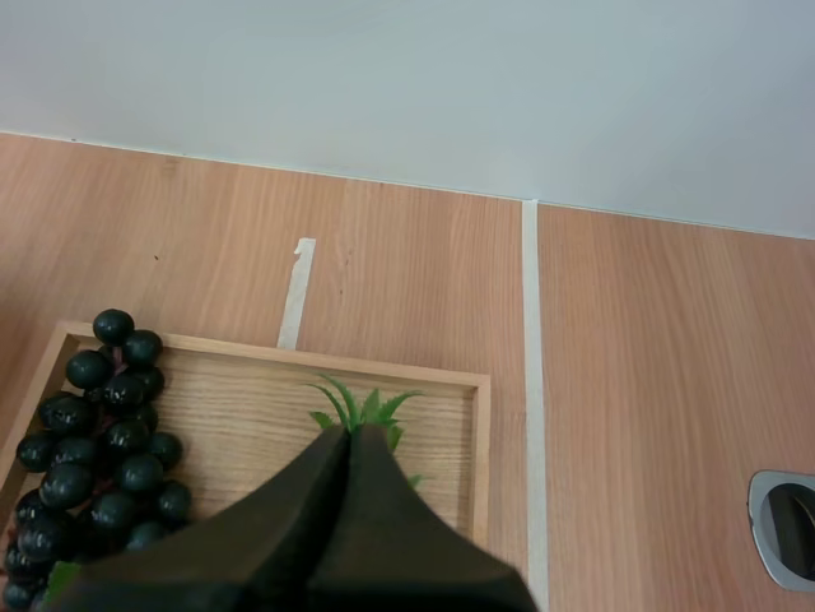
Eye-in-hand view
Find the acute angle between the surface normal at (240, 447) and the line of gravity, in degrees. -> 1
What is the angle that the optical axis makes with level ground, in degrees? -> 65
